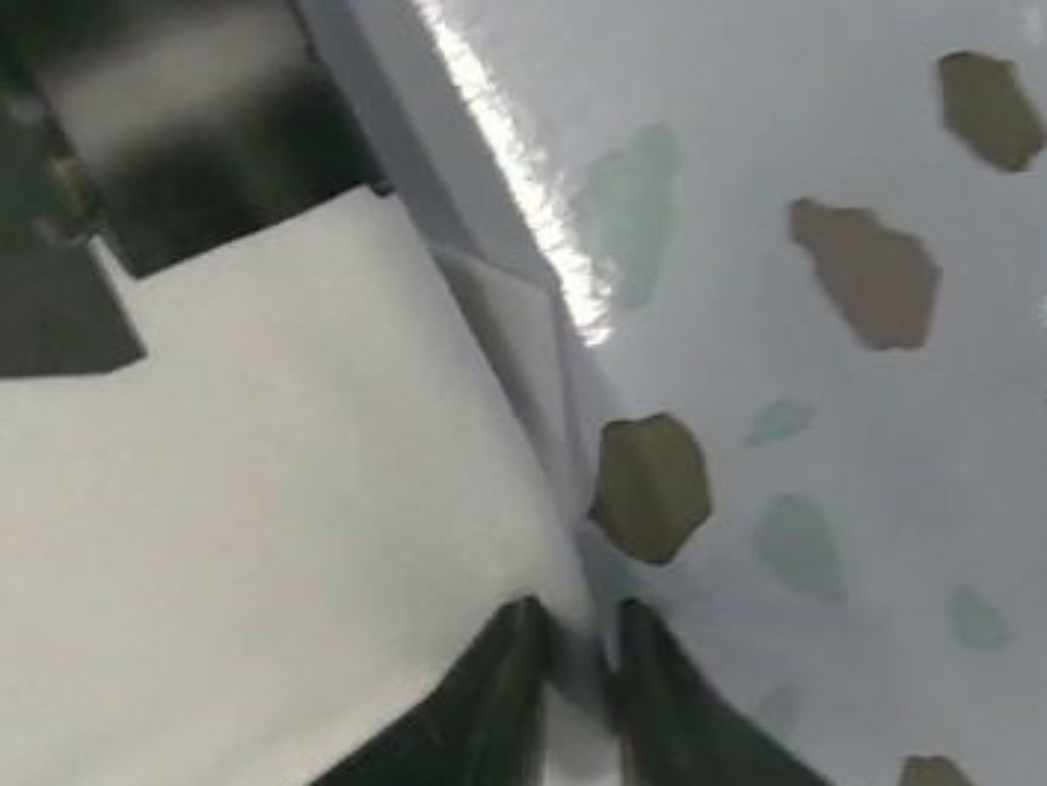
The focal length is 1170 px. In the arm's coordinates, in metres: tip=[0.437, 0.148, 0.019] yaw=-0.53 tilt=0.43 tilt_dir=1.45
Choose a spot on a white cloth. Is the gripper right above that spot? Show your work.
White cloth: at (143, 591)
Where the gripper would land: (581, 609)
Offset right in the image ≈ -0.057 m
Offset up in the image ≈ 0.001 m
Image right, in the arm's axes = (cos(yaw), sin(yaw)) = (cos(-0.53), sin(-0.53)) = (0.863, -0.506)
Image up, in the arm's axes = (-sin(yaw), cos(yaw)) = (0.506, 0.863)
Move = offset right × image right + offset up × image up = -0.057 × (0.863, -0.506) + 0.001 × (0.506, 0.863) = (-0.049, 0.030) m
New position = tip + move = (0.437, 0.148) + (-0.049, 0.030) = (0.388, 0.178) m
Length of the move = √((-0.049)² + 0.030²) = 0.057 m
Lined up (within 0.02 m)? 0.057 ≥ 0.02, so no
